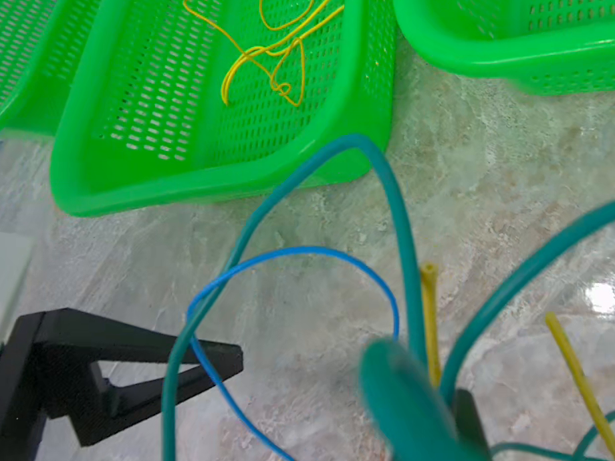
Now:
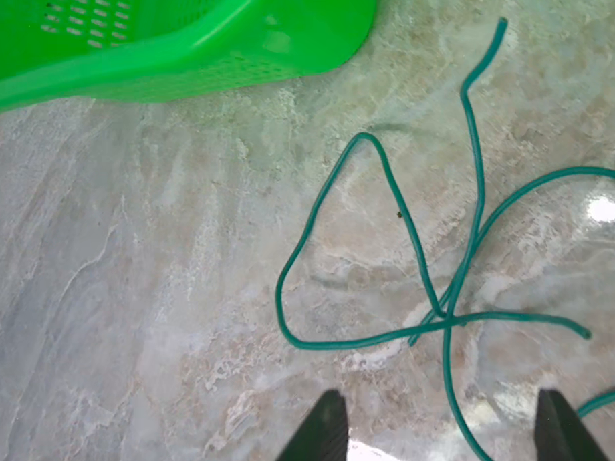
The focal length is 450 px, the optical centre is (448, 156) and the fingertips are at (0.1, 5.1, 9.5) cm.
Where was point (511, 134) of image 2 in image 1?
[492, 228]
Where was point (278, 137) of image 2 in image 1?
[310, 231]
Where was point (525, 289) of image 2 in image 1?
[504, 348]
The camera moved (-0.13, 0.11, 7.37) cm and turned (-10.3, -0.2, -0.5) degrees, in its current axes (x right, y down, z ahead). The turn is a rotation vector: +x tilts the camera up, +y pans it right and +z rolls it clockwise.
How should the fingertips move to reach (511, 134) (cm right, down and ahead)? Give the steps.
Match in image 1: (492, 228)
Lens distortion: small
Corrected for the turn = (492, 228) rotated by (10.3, 0.2, 0.5) degrees = (493, 147)
Parallax in x = 493 - 511 = -18 px
Pixels from centre = 493 - 448 = 45 px
Depth = (focal length * move right - pixels from centre * move ahead) / parallax = (450 * (-0.13) - 45 * 7.37) / (-18) = (-58.5 - 331.65) / (-18) = -390.15 / (-18) = 21.7 cm
Right of the camera = (x - centre x) * depth / focal length = (511 - 448) * 21.7 / 450 = 3.0 cm
Down from the camera = (y - centre y) * depth / focal length = (134 - 156) * 21.7 / 450 = -1.1 cm
From the fingertips = (right, down, depth) - fingertips = (3.0, -1.1, 21.7) - (0.1, 5.1, 9.5) = (2.9, -6.2, 12.2) cm
If I closed now, would that point be between the fingertips? no
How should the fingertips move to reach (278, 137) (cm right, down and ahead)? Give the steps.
Match in image 1: (310, 231)
Lens distortion: small
Corrected for the turn = (310, 231) rotated by (10.3, 0.2, 0.5) degrees = (313, 148)
Parallax in x = 313 - 278 = 35 px
Pixels from centre = 313 - 448 = -135 px
Depth = (focal length * move right - pixels from centre * move ahead) / parallax = (450 * (-0.13) - (-135) * 7.37) / 35 = (-58.5 - (-994.95)) / 35 = 936.45 / 35 = 26.8 cm
Right of the camera = (x - centre x) * depth / focal length = (278 - 448) * 26.8 / 450 = -10.1 cm
Down from the camera = (y - centre y) * depth / focal length = (137 - 156) * 26.8 / 450 = -1.1 cm
From the fingertips = (right, down, depth) - fingertips = (-10.1, -1.1, 26.8) - (0.1, 5.1, 9.5) = (-10.2, -6.2, 17.3) cm
If I closed now, would that point be between the fingertips? no
